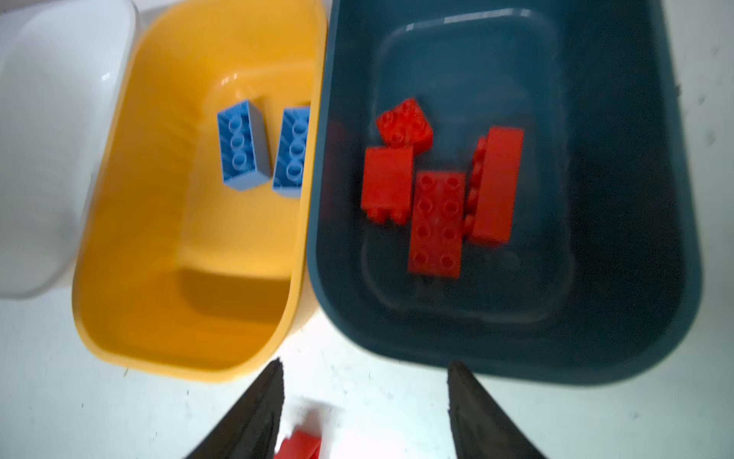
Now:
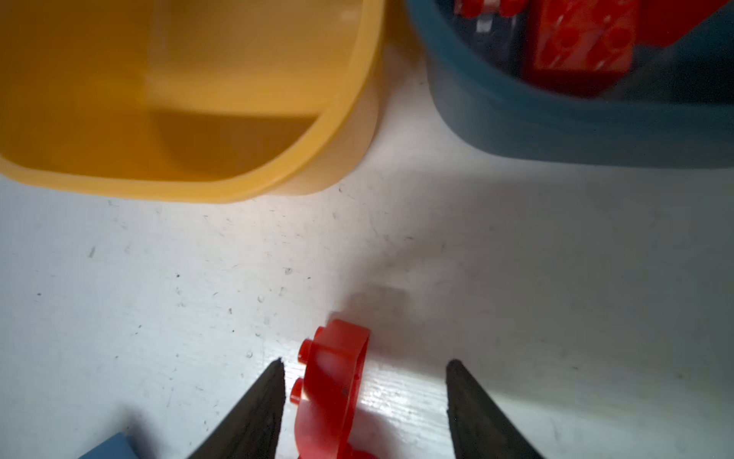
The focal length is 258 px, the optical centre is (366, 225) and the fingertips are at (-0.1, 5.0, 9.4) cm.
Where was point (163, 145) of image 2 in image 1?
[187, 295]
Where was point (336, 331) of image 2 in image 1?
[297, 440]
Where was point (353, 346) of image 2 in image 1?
[310, 449]
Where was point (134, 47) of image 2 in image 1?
[171, 231]
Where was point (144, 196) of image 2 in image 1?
[181, 377]
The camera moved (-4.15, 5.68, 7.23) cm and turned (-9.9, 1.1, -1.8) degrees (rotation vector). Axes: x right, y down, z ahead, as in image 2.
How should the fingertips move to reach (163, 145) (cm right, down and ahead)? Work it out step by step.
Same point in image 1: (187, 295)
Lens distortion: small, but non-square pixels can throw off triangulation
Depth by eye ≈ 15.2 cm
Right of the camera ≈ -12.0 cm
Down from the camera ≈ -4.4 cm
Offset = (right, down, depth) − fingertips = (-12.0, -4.4, 15.2) − (-0.1, 5.0, 9.4) = (-11.9, -9.4, 5.8) cm
Between the fingers? no
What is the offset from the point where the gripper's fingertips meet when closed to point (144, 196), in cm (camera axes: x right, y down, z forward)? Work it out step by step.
Same point in image 1: (181, 377)
Lens distortion: small, but non-square pixels can throw off triangulation
Depth by eye ≈ 7.8 cm
Right of the camera = (x − centre x) × depth ÷ focal length = (144 − 366) × 7.8 ÷ 258 = -6.7 cm
Down from the camera = (y − centre y) × depth ÷ focal length = (196 − 225) × 7.8 ÷ 258 = -0.9 cm
Offset = (right, down, depth) − fingertips = (-6.7, -0.9, 7.8) − (-0.1, 5.0, 9.4) = (-6.6, -5.9, -1.6) cm
Between the fingers? no
